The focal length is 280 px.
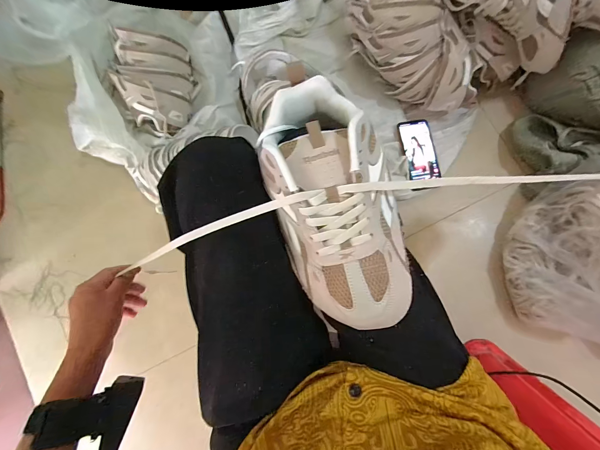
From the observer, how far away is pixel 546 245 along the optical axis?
55.1 centimetres

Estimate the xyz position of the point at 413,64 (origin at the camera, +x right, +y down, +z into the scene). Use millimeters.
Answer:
(233, -328, 567)

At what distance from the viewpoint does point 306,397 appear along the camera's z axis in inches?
11.39

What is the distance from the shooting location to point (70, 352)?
0.925 ft

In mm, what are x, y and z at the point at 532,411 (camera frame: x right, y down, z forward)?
(352, 283, 419)

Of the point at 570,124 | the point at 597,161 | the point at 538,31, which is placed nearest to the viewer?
the point at 538,31

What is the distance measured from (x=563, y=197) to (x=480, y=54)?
1.089ft

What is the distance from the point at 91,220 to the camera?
764 millimetres

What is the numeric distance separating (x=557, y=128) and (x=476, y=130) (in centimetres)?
15.1

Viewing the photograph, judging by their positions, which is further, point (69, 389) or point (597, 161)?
point (597, 161)

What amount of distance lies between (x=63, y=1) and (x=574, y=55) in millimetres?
1202

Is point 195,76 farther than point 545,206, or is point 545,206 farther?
point 195,76

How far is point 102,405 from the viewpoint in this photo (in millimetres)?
280

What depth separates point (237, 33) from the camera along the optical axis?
2.281 feet

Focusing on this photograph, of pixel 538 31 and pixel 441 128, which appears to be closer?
pixel 538 31

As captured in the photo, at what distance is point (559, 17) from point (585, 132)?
0.248 metres

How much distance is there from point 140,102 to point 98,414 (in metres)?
0.572

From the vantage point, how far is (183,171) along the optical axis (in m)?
0.295

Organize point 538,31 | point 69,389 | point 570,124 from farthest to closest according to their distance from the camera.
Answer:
1. point 570,124
2. point 538,31
3. point 69,389

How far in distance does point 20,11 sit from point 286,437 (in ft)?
3.687

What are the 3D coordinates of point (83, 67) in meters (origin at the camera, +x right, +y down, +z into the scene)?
(-0.505, -0.368, 0.647)

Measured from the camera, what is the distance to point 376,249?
26.5 centimetres

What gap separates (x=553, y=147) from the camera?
0.592m
